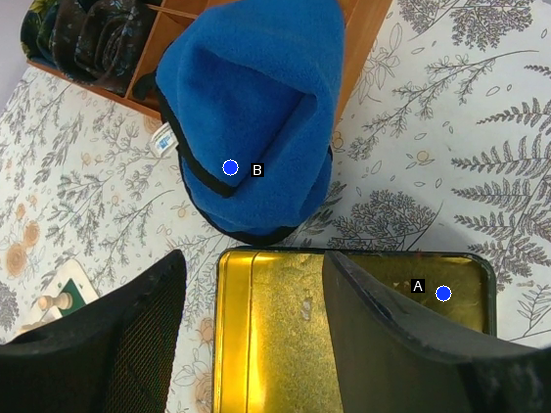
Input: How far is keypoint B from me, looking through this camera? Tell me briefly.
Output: Somewhere near 10.1 inches.
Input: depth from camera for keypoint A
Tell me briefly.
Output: 9.9 inches from the camera.
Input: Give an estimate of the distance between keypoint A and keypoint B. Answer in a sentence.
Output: The distance is about 5.7 inches.
